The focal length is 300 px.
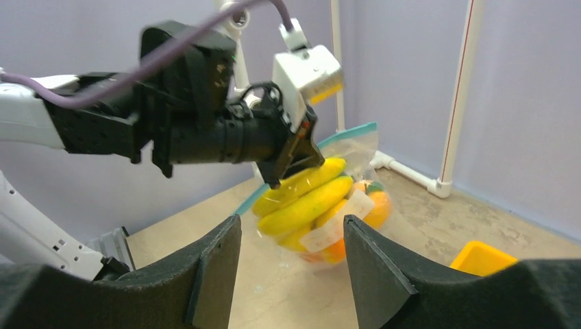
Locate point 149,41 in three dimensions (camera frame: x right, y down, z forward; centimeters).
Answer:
(-11.1, -9.6, 22.3)

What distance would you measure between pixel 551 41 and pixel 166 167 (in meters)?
0.649

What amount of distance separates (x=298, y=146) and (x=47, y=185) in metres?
0.604

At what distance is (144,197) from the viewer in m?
0.744

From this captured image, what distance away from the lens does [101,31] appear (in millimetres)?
565

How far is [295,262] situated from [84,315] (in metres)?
0.583

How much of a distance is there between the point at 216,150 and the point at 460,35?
60.2 centimetres

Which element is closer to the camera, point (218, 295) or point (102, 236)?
point (218, 295)

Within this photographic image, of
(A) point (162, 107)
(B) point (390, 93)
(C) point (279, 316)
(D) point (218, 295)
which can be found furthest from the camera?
(B) point (390, 93)

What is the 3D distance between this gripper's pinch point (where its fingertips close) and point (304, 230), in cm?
25.4

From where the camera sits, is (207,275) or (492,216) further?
(492,216)

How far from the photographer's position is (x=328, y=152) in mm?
423

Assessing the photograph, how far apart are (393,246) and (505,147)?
2.260ft

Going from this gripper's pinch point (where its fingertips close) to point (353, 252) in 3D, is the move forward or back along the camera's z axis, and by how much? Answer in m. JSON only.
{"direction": "back", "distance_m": 0.029}

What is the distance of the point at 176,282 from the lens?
0.212ft

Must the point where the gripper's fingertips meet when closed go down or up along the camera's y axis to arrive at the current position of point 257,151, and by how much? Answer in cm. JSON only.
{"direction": "up", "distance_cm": 4.4}

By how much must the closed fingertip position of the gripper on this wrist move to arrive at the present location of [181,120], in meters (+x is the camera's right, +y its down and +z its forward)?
(-0.096, -0.067, 0.106)

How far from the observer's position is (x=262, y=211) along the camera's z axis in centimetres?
38.2

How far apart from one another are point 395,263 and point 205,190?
805 mm

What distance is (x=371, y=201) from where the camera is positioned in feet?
1.427

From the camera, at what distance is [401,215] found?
678mm

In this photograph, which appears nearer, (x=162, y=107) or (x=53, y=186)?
(x=162, y=107)

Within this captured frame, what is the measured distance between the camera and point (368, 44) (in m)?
0.823

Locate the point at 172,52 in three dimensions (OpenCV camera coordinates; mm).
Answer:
(-89, -84, 214)

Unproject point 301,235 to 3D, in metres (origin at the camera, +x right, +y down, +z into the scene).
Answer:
(0.008, 0.089, 0.397)

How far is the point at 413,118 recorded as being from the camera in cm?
79.2

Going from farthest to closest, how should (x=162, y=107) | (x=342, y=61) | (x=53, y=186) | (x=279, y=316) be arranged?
(x=342, y=61) → (x=53, y=186) → (x=279, y=316) → (x=162, y=107)
